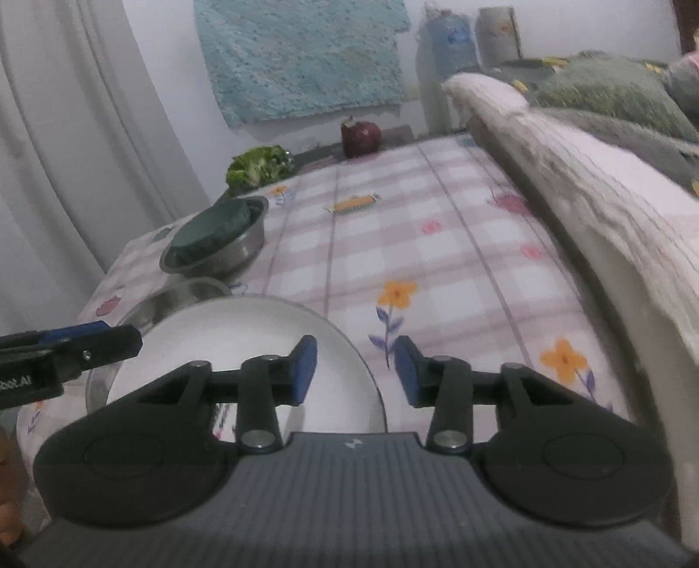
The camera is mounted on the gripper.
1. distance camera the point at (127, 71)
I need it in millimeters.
Approximately 1245 mm.
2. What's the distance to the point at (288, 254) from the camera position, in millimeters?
Approximately 382 mm.
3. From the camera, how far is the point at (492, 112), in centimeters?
Approximately 45.4 cm.
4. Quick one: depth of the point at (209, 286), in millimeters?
Approximately 311 mm.
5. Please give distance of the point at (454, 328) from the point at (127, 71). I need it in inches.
Approximately 80.3 in.
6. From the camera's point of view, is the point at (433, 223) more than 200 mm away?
Yep.
